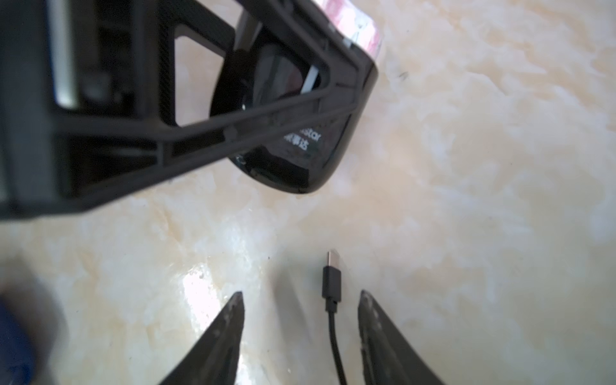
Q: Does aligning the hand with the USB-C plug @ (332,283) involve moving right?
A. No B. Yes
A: B.
